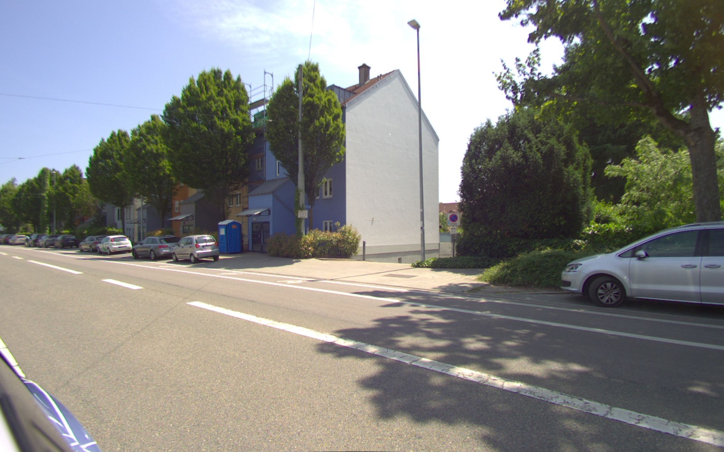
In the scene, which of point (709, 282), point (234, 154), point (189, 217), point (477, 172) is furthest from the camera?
point (189, 217)

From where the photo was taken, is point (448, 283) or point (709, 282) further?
point (448, 283)

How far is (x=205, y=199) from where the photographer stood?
108 ft

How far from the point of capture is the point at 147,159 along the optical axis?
34.2 m

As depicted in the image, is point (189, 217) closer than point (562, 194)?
No

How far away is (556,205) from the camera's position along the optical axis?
1424 cm

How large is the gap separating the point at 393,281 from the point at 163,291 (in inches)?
259

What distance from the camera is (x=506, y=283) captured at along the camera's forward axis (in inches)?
431

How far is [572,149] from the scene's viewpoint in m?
15.0

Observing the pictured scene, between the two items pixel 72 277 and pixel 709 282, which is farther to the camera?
pixel 72 277

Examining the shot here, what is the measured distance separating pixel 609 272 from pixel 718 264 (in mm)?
1630

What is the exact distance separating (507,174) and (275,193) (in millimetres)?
15239

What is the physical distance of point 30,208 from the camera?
59.4m

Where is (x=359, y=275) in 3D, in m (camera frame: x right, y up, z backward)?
(0.11, -1.85, -14.07)

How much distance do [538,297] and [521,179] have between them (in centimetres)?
659

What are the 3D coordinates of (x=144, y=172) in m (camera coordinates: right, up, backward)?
(-20.30, 4.88, -36.05)

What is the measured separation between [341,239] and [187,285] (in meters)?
12.4

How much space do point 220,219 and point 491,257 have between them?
2137cm

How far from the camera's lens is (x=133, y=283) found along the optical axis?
11199mm

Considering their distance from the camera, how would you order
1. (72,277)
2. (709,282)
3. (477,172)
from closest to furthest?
(709,282) < (72,277) < (477,172)

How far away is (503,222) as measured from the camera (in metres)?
15.4

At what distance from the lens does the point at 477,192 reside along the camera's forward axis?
1554cm

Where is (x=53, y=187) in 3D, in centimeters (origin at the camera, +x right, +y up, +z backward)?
(-4947, 599, -6149)
